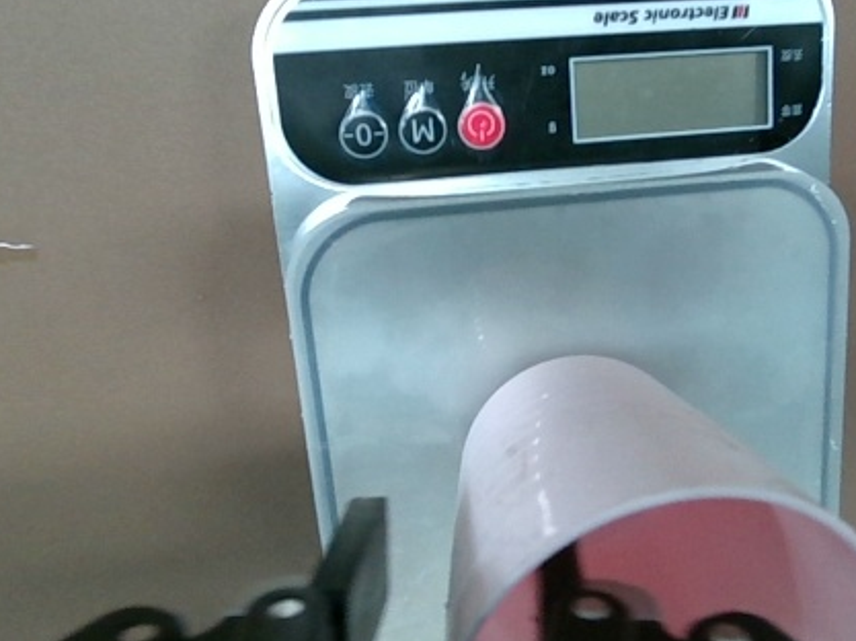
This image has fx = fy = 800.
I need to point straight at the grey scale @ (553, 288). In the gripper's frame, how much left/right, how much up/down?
Right by 2.1 centimeters, up by 4.9 centimeters
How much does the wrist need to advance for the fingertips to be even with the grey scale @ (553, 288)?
3.9 centimeters
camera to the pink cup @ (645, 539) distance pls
18.8 centimeters
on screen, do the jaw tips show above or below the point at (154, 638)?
Above
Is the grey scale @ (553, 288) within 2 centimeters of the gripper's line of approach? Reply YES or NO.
NO
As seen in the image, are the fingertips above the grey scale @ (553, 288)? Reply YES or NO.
NO
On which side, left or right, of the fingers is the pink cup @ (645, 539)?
Right
